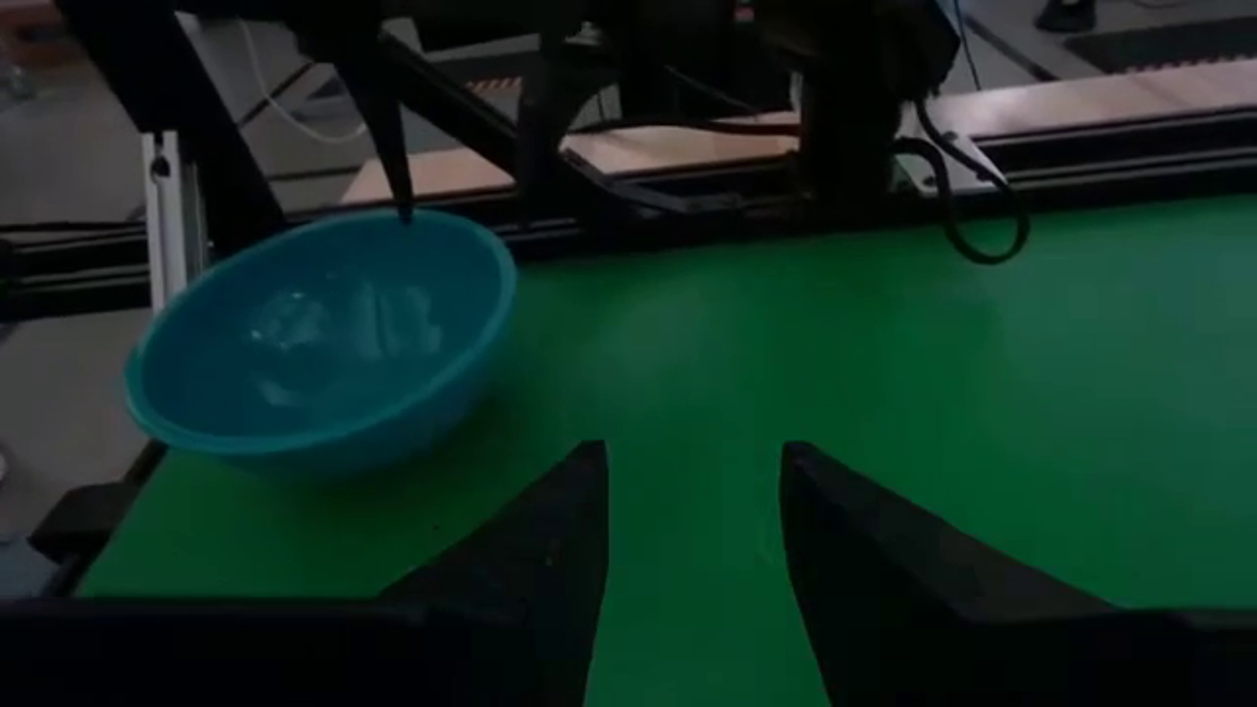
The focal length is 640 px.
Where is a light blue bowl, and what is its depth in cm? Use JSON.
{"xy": [307, 366], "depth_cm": 29.8}
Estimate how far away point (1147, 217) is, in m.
0.344
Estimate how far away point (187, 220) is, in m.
0.323
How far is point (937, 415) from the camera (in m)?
0.264
